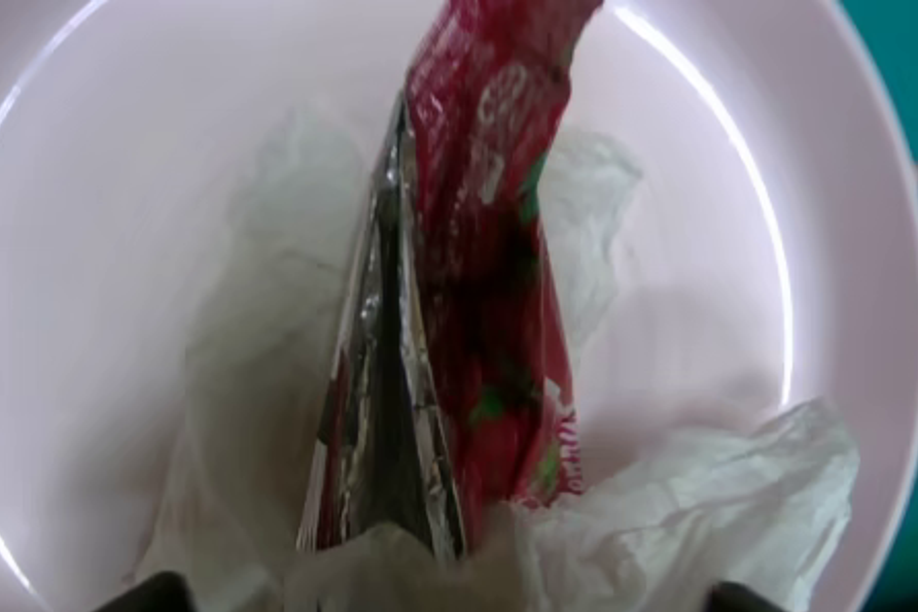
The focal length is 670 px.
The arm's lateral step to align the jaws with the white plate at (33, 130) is 7 cm to the left.
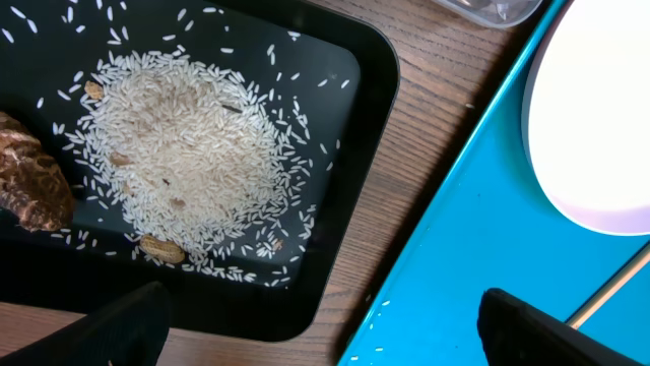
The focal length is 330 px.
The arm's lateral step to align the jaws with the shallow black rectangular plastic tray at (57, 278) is 16 cm to the left.
